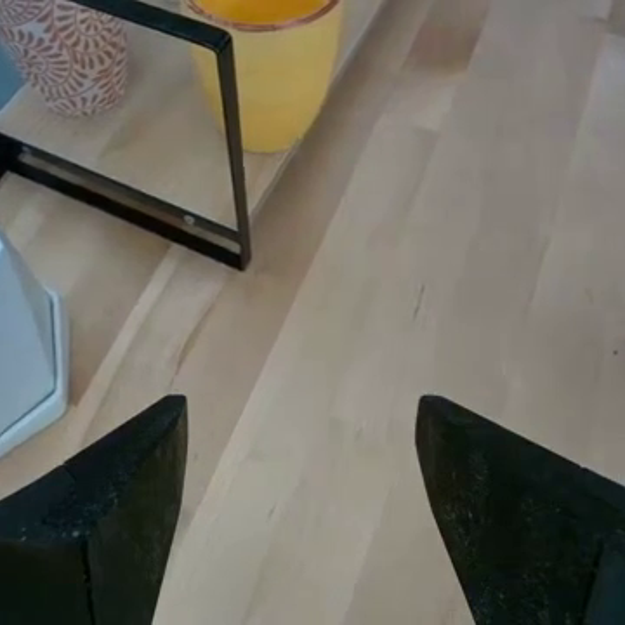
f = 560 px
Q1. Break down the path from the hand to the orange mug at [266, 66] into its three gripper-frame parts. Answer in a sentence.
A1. It needs 0.1 centimetres to the left, 7.9 centimetres up and 21.9 centimetres forward.

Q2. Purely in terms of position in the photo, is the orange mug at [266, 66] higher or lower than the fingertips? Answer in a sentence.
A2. The orange mug at [266, 66] is higher in the photo.

